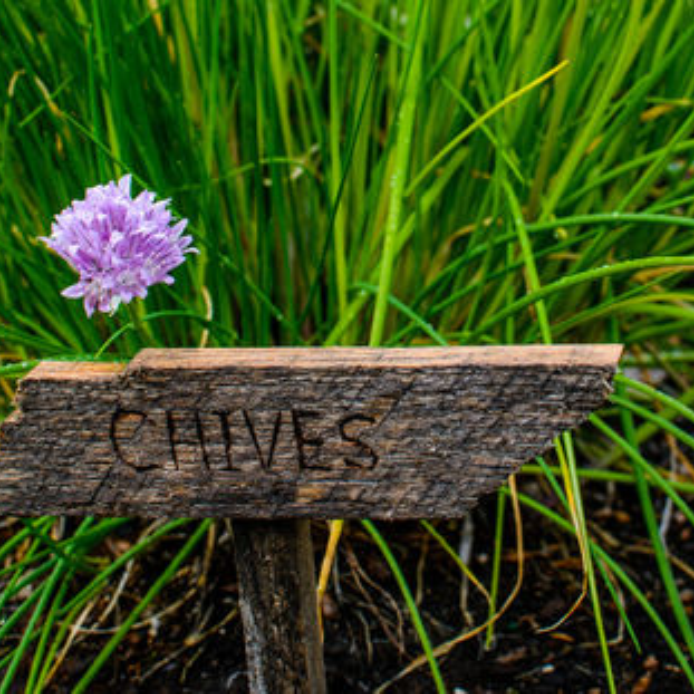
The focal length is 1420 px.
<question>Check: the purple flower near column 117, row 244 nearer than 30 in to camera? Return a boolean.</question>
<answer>true</answer>
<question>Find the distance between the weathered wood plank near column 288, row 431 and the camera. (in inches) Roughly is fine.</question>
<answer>15 in</answer>
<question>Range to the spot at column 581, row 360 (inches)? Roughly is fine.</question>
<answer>14 in</answer>
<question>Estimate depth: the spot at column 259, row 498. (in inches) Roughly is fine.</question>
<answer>15 in</answer>
